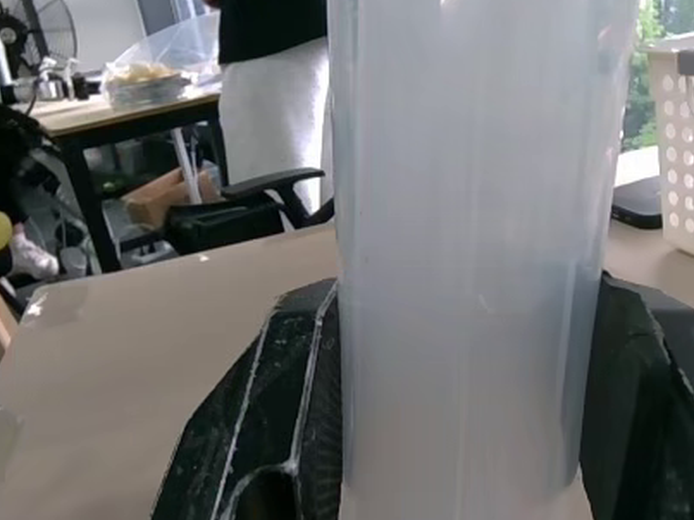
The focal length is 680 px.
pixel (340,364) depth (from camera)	8.4 centimeters
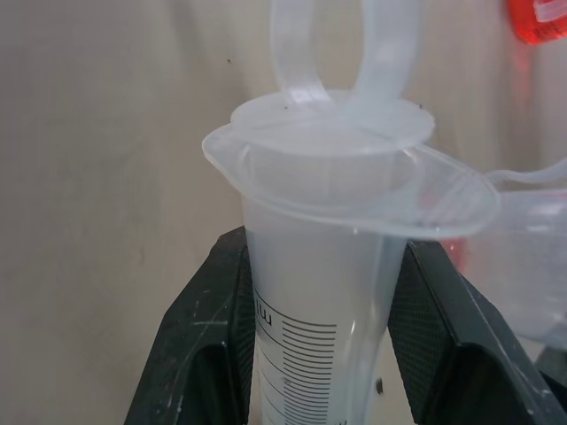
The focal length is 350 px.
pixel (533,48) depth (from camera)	26.0 centimeters
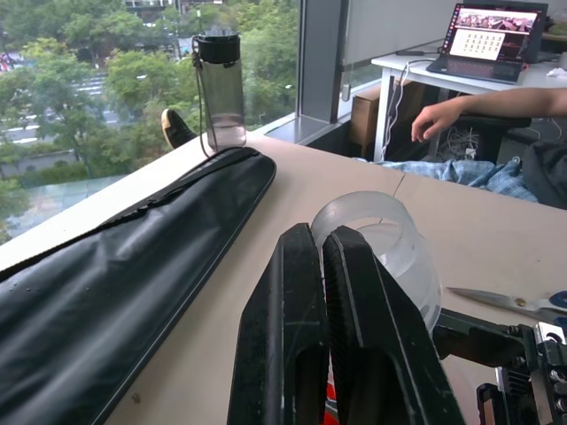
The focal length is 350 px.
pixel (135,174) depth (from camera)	50.5 centimeters
